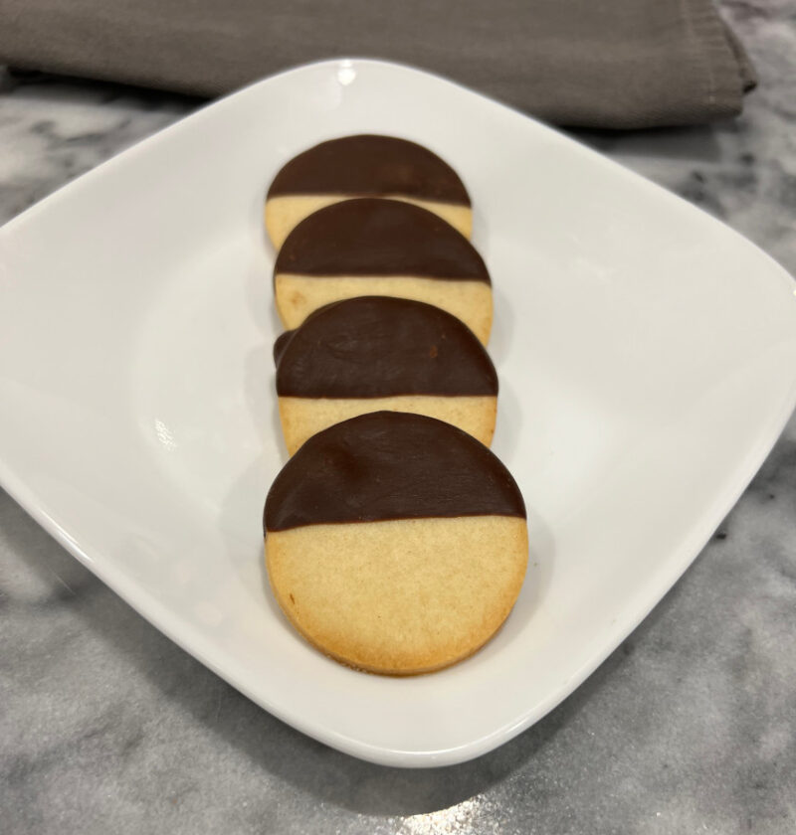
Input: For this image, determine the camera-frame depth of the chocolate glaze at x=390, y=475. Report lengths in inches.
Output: 11.7
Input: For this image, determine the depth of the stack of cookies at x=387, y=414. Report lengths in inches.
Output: 12.1
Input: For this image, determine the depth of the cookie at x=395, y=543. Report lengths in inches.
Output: 11.4
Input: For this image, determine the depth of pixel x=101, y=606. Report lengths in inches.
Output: 12.4
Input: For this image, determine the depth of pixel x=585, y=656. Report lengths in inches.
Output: 10.7
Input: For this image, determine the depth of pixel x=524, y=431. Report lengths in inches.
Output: 13.6
